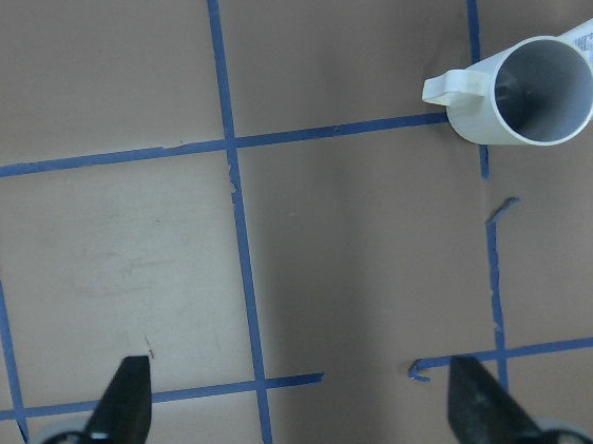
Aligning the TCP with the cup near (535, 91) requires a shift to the right.
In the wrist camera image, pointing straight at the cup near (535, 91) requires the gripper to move up.
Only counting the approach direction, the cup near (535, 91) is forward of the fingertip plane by 294 mm.
